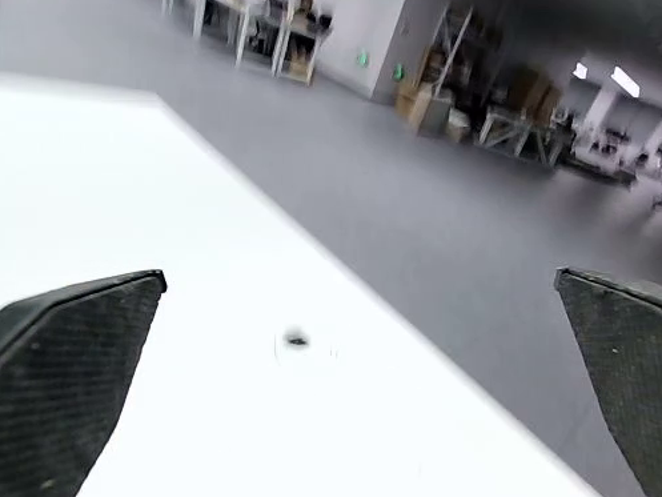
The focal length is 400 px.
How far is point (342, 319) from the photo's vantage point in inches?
17.07

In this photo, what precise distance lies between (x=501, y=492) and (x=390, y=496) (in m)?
0.10

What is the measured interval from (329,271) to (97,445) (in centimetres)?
42.8

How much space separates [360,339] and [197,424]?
181 mm

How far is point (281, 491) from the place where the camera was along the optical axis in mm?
265

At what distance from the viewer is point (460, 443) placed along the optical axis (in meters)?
0.34

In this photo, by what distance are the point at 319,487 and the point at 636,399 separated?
0.838ft

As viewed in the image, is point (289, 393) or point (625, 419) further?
point (289, 393)

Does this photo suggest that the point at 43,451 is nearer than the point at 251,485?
Yes

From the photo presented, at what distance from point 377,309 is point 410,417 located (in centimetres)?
13.9

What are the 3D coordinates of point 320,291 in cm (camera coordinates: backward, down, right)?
(-46.3, 4.9, -1.2)

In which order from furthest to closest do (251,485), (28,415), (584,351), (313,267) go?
(313,267) > (251,485) > (584,351) > (28,415)

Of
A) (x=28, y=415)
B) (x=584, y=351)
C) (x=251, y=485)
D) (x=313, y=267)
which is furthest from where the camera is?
(x=313, y=267)

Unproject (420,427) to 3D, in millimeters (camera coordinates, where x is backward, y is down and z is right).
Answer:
(-345, 156, 78)

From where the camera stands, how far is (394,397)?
0.36m

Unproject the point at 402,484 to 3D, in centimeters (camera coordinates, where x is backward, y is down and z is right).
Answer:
(-29.5, 17.6, 5.3)

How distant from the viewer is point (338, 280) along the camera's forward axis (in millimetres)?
492

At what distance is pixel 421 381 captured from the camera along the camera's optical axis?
1.284 ft

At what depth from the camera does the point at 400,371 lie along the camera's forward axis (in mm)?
395

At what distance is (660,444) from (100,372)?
0.322 ft

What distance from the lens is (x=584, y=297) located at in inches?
3.37

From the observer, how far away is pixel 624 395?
0.07m
